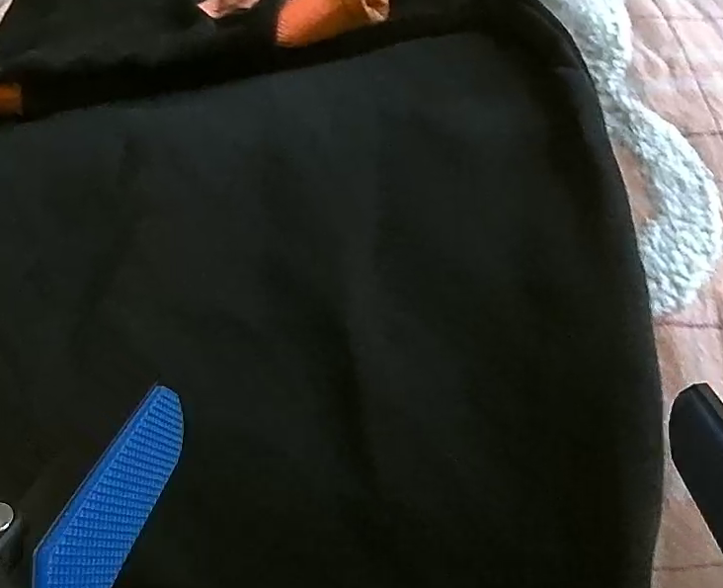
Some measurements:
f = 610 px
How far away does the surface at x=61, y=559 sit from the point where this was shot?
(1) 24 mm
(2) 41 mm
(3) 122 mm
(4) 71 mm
4

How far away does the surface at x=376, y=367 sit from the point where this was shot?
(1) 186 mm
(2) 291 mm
1

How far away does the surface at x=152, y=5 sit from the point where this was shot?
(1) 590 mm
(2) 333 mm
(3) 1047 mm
2

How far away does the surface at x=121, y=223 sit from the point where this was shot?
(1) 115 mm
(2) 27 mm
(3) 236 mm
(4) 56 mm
3

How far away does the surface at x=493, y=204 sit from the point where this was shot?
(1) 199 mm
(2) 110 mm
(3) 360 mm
1

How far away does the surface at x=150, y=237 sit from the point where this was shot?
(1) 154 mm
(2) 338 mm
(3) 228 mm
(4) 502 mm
3

